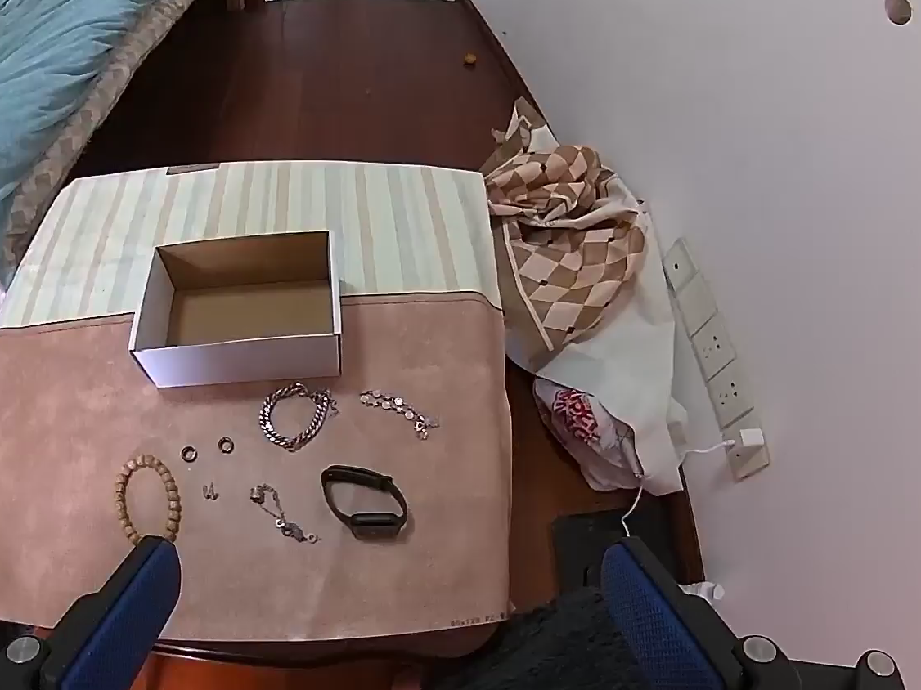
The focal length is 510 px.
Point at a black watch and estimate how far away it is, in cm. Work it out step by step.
Location: (369, 525)
Edges: (364, 468), (364, 537)
Size in the image = 537 − 468 = 69 px
True size ≈ 5.7 cm
Depth = focal length × true size / size in the image = 510 × 5.7 / 69 = 42.1 cm
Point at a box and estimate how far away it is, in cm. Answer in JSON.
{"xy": [241, 307], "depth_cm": 49.3}
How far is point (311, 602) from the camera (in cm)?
37.7
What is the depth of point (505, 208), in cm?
88.4
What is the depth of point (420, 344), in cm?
49.0
